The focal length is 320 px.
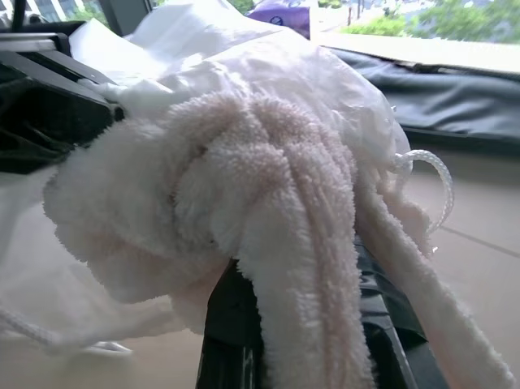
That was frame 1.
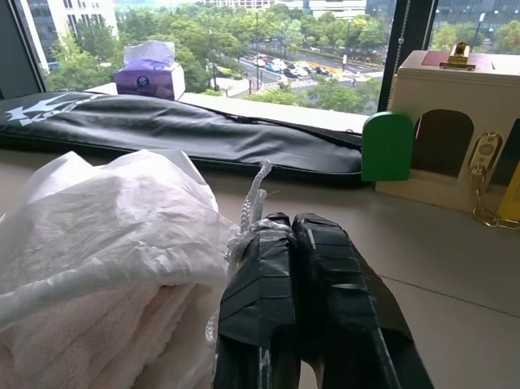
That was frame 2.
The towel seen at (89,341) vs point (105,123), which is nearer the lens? The towel seen at (89,341)
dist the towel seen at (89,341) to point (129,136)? 14.1 inches
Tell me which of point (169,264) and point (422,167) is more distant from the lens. Point (422,167)
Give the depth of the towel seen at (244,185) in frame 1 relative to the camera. 2.3 inches
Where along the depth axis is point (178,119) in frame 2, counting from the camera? 19.0 inches
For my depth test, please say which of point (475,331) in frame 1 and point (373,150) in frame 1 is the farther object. Point (373,150) in frame 1
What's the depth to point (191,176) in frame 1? 2.6 inches
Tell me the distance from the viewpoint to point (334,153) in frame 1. 2.6 inches
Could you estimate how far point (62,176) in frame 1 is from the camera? 3.2 inches
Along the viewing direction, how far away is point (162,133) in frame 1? 2.6 inches
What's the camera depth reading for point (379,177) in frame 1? 4.2 inches
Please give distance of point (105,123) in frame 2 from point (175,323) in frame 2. 15.5 inches
